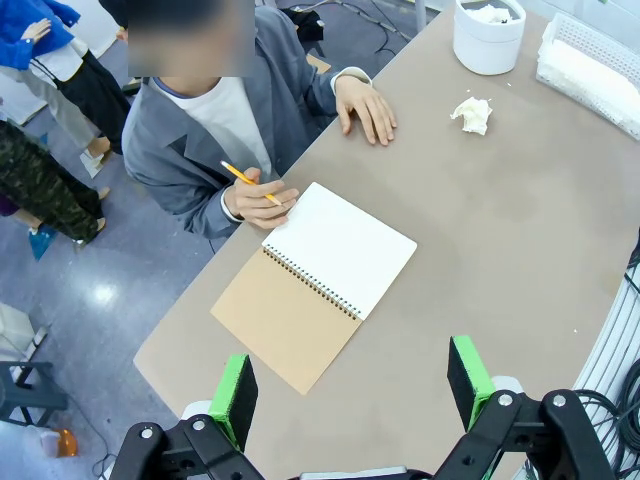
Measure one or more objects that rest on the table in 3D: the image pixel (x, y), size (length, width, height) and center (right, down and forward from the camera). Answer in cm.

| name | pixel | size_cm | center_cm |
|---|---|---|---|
| crumpled white paper | [475, 112] | [7.1, 6.7, 2.0] | [27.7, -23.0, 59.7] |

